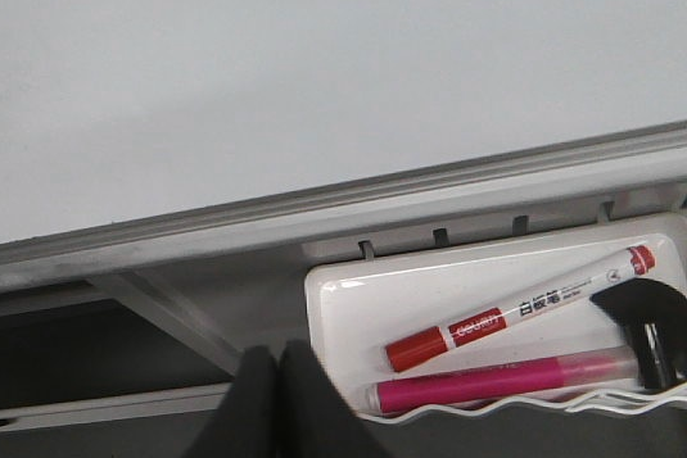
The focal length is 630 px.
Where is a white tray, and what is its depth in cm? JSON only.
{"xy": [340, 313], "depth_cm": 35.8}
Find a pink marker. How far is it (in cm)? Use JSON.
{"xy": [501, 381], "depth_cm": 32.1}
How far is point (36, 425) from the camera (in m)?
0.760
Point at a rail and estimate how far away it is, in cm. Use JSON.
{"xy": [252, 222], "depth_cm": 22.8}
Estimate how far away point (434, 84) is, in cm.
19.6
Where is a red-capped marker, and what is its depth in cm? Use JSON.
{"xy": [520, 309], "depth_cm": 33.3}
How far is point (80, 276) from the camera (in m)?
0.248
